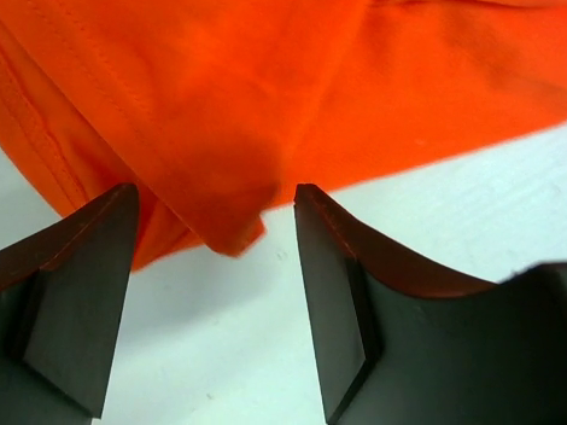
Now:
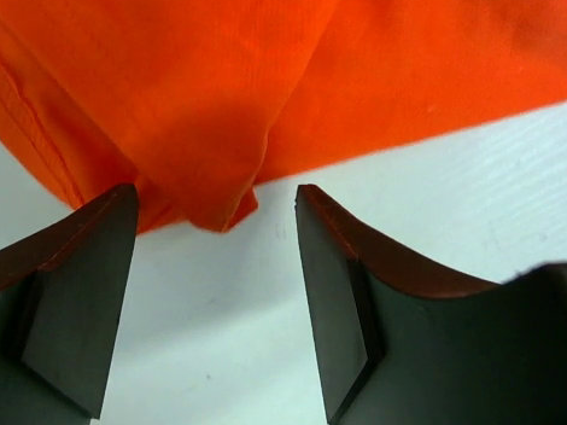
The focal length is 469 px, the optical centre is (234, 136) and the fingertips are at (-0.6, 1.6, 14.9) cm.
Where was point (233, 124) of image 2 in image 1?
[248, 156]
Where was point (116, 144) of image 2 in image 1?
[139, 174]
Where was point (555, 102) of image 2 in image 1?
[522, 135]
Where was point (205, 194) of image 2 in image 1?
[221, 222]
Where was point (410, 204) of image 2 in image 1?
[399, 226]
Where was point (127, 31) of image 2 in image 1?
[151, 71]
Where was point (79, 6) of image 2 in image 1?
[108, 49]
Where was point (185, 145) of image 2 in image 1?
[203, 176]
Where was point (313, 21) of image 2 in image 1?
[323, 66]
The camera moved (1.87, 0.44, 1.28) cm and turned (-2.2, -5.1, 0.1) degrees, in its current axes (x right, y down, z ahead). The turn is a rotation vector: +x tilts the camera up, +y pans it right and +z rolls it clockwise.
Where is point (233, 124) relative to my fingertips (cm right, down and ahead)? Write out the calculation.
In image 1: (248, 156)
Lens distortion: small
With the camera's turn undone = (248, 156) rotated by (2.2, 5.1, -0.1) degrees = (290, 138)
Shift in x = 290 - 233 = 57 px
Pixels from centre = 290 - 234 = 56 px
Depth = (focal length * move right - pixels from centre * move ahead) / shift = (469 * 1.87 - 56 * 1.28) / 57 = (877.03 - 71.68) / 57 = 805.35 / 57 = 14.1 cm
Right of the camera = (x - centre x) * depth / focal length = (233 - 234) * 14.1 / 469 = 0.0 cm
Down from the camera = (y - centre y) * depth / focal length = (124 - 136) * 14.1 / 469 = -0.4 cm
Offset = (right, down, depth) - fingertips = (0.0, -0.4, 14.1) - (-0.6, 1.6, 14.9) = (0.6, -2.0, -0.8) cm
Between the fingers? no
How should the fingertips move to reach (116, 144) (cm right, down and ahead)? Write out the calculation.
In image 1: (139, 174)
Lens distortion: small
With the camera's turn undone = (139, 174) rotated by (2.2, 5.1, -0.1) degrees = (182, 156)
Shift in x = 182 - 116 = 66 px
Pixels from centre = 182 - 234 = -52 px
Depth = (focal length * move right - pixels from centre * move ahead) / shift = (469 * 1.87 - (-52) * 1.28) / 66 = (877.03 - (-66.56)) / 66 = 943.59 / 66 = 14.3 cm
Right of the camera = (x - centre x) * depth / focal length = (116 - 234) * 14.3 / 469 = -3.6 cm
Down from the camera = (y - centre y) * depth / focal length = (144 - 136) * 14.3 / 469 = 0.2 cm
Offset = (right, down, depth) - fingertips = (-3.6, 0.2, 14.3) - (-0.6, 1.6, 14.9) = (-3.0, -1.4, -0.6) cm
Between the fingers? maybe
